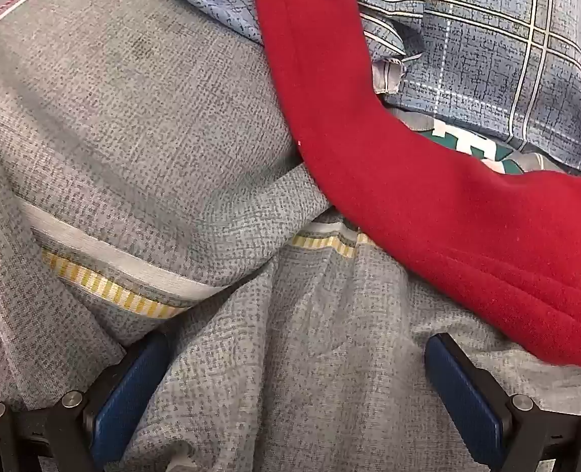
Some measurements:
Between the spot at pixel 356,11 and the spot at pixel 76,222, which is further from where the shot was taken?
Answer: The spot at pixel 356,11
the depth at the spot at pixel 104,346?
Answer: 74 mm
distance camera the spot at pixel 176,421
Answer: 72 mm
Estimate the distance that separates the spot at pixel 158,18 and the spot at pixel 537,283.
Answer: 206 mm
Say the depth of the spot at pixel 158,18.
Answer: 113 mm
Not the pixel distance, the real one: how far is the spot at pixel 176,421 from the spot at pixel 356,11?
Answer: 262 mm
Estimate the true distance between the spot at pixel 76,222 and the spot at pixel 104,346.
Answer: 36 mm
